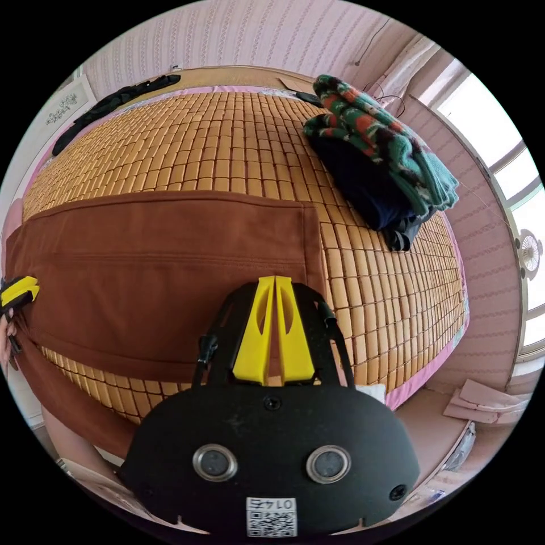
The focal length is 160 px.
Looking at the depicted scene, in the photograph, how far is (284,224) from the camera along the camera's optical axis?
180 millimetres

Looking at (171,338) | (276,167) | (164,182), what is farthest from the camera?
(276,167)

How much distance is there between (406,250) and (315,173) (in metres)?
0.20

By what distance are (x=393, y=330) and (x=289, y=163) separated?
1.016 ft

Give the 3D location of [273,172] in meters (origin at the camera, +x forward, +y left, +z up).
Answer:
(0.206, 0.001, 0.157)

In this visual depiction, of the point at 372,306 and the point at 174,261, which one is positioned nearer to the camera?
the point at 174,261

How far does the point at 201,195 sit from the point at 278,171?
0.12 metres

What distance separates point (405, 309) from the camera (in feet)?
0.69

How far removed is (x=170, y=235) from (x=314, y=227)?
16.6 centimetres

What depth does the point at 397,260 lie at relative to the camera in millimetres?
225

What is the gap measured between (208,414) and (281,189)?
237mm

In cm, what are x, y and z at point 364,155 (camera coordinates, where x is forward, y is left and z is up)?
(18.1, -14.2, 19.4)

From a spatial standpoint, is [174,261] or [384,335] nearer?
[174,261]

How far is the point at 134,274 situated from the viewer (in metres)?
0.13

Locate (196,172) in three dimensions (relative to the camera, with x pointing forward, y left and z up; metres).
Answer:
(0.180, 0.110, 0.149)

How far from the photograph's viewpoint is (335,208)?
0.21 meters

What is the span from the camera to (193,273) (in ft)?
0.47

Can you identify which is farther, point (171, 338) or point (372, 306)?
point (372, 306)

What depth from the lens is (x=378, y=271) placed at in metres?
0.21

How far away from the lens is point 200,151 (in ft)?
0.62

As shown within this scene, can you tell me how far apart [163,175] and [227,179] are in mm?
100

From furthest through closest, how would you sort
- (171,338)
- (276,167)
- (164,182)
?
(276,167) > (164,182) > (171,338)

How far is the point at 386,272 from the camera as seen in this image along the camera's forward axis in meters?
0.21
